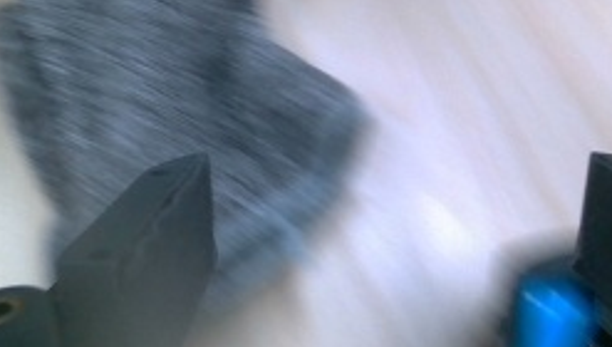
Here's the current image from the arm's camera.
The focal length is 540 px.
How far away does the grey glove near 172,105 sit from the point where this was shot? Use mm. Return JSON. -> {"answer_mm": 165}
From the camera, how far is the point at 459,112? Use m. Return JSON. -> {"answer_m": 0.194}
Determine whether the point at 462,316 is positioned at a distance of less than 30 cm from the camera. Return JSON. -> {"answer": true}
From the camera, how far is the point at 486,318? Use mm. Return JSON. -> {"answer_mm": 160}
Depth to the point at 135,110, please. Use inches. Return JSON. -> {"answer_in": 6.5}
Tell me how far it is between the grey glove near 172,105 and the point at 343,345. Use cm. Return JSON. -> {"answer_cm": 8.8}
